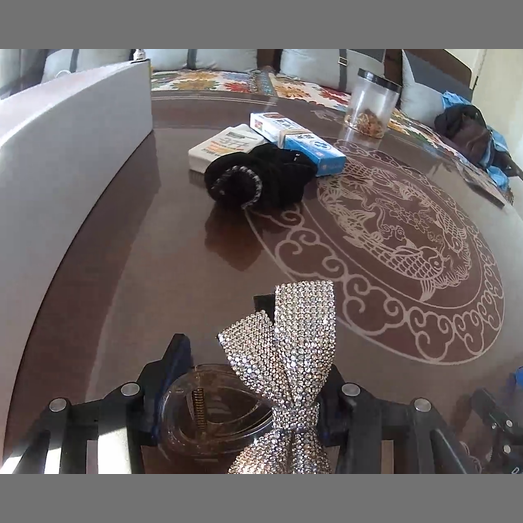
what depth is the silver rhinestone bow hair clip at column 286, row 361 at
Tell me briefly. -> The depth is 7.8 cm.
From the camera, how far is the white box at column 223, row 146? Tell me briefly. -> It's about 23.8 cm away.
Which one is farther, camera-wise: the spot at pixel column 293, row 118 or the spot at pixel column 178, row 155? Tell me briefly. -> The spot at pixel column 293, row 118, by depth.
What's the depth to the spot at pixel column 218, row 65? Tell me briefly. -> Looks like 87.3 cm.
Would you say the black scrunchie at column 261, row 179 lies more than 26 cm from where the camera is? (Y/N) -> N.
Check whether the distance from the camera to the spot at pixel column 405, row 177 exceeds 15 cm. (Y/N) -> Y.
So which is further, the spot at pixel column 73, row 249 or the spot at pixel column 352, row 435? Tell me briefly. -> That would be the spot at pixel column 73, row 249.
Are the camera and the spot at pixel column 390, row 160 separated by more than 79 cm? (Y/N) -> N.
